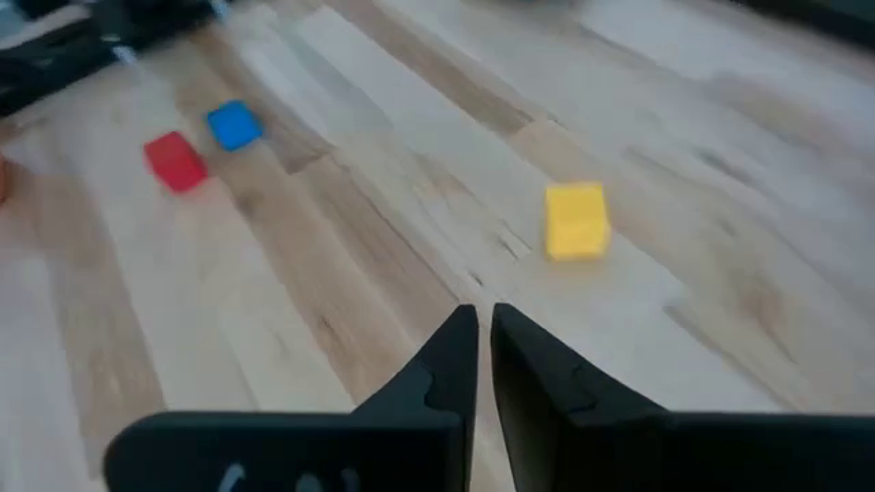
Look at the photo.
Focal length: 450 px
In this image, how far are the gripper's fingertips from the blue cube seen at (235, 123)? Give it in centimeters. Return JSON.
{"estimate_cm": 31.2}
Gripper frame: the red cube seen at (174, 160)'s up/down offset from the tool axis? Give it in centimeters. Return JSON. Use signs: + is up.
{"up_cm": 0.5}
How much lateral travel brings the tool tip in line with the yellow cube seen at (576, 220)? Give it in centimeters. Return JSON. Positive means left.
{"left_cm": -5.8}
How far forward until the jaws are level with the red cube seen at (174, 160)? Give it in centimeters. Return JSON.
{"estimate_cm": 22.2}
Relative to my fingertips, how far to the side is the red cube seen at (174, 160)? Give it in centimeters. Return JSON. Positive means left.
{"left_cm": 20.5}
